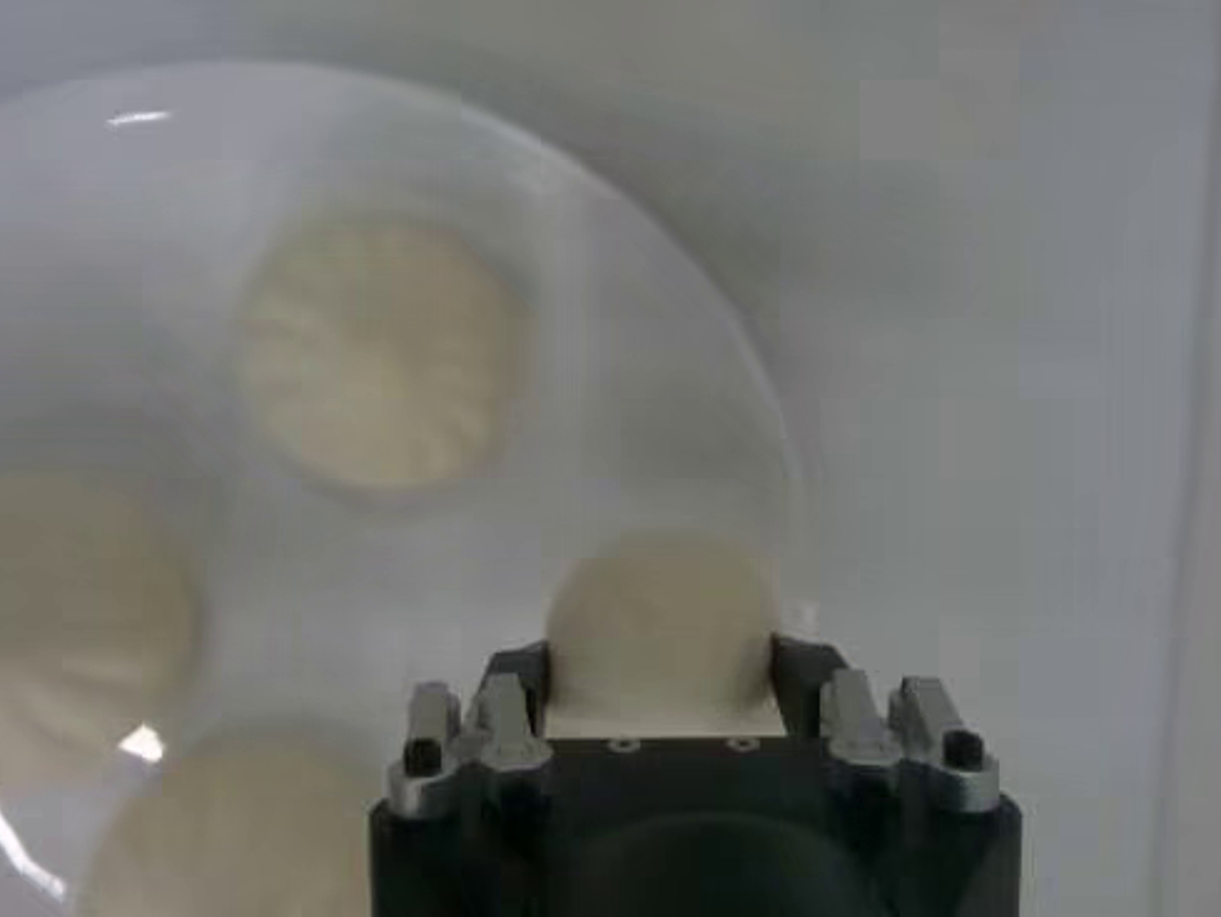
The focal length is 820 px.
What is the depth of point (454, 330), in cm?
25.8
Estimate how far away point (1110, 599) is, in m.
0.357
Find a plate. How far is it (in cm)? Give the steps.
Position in the image: (48, 242)
Opposite edges: (40, 93), (337, 733)
Size in the image = √((337 − 40)² + (733 − 93)²) = 706 px
True size ≈ 19.4 cm
Depth = focal length × true size ÷ size in the image = 820 × 19.4 ÷ 706 = 22.5 cm
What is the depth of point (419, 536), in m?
0.261
